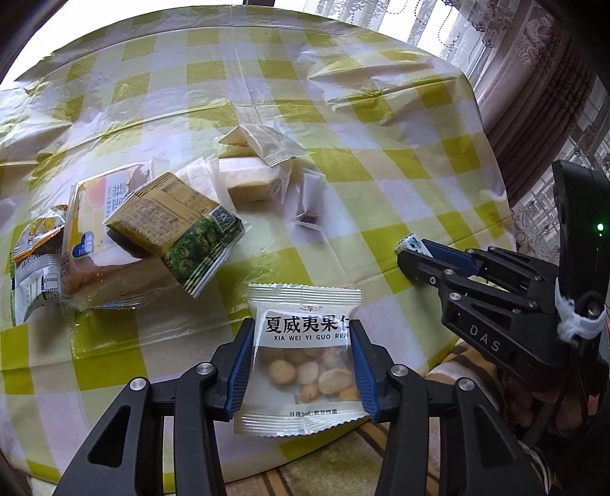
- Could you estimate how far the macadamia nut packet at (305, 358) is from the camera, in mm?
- 103 mm
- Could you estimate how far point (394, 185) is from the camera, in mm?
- 230 mm
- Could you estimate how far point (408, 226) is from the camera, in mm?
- 203 mm
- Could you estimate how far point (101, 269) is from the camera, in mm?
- 89 mm
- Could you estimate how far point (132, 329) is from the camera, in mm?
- 109 mm
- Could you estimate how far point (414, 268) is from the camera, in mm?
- 161 mm
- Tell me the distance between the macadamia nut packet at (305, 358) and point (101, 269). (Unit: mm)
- 112 mm
